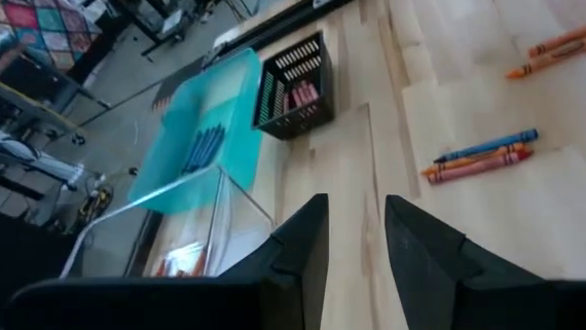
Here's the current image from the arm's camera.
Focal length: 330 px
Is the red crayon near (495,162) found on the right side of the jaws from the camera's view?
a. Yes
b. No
a.
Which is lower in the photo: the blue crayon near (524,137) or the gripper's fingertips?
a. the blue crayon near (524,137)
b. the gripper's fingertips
b.
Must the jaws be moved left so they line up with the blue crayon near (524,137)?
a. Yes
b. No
b.
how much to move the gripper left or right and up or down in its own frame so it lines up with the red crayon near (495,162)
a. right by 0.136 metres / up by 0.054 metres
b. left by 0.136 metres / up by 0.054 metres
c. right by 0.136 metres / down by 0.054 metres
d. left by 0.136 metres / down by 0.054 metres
c.
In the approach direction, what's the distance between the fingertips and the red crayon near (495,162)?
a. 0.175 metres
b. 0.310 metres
a.
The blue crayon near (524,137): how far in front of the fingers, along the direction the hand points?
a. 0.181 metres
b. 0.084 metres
a.
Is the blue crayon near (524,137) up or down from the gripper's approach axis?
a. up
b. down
b.
